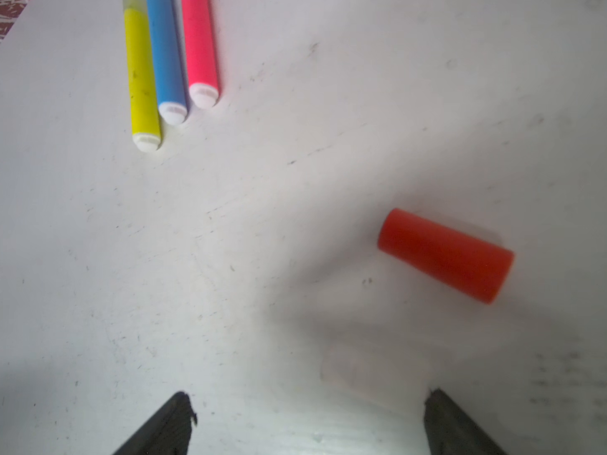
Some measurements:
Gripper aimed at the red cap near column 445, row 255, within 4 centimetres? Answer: no
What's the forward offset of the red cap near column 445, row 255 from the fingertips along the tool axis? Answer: 1.5 centimetres
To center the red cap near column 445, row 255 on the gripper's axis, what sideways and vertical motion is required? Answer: right 4.4 centimetres, then up 4.5 centimetres
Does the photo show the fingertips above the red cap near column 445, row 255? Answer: no
